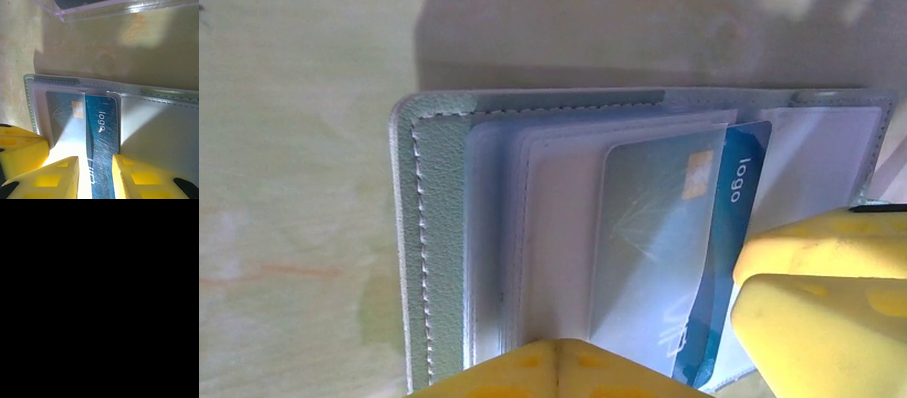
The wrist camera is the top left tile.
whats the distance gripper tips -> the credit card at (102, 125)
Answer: 0.9 in
